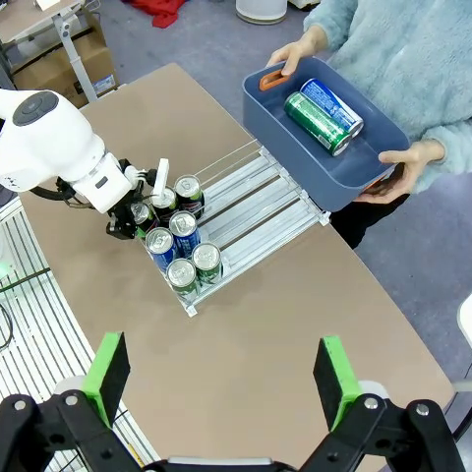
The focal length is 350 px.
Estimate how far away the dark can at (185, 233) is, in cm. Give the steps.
True size ≈ 4.4 cm
Endpoints: (174, 238), (197, 229)
Size in pixels = √((197 − 174)² + (238 − 229)²) = 25 px
Distance from the camera = focal length × true size ÷ size in pixels = 350 × 4.4 ÷ 25 = 61.6 cm
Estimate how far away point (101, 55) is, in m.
1.796
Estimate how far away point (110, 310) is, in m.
0.737
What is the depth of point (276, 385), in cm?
66.8
